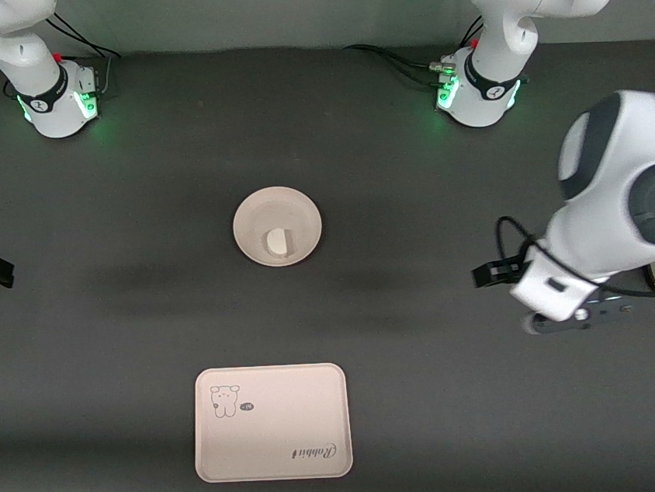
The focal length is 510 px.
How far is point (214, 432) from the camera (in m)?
1.004
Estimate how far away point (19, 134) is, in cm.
127.7
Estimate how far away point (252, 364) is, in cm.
105.0
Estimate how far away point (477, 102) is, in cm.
116.2
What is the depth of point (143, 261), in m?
1.141
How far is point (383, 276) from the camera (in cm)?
110.5
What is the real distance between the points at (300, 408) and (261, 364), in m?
0.118
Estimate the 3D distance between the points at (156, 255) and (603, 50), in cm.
123.6
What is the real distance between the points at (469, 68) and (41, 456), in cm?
122.3
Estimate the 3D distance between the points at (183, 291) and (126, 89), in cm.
58.4
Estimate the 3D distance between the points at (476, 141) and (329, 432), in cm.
76.8
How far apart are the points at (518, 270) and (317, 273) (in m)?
0.500
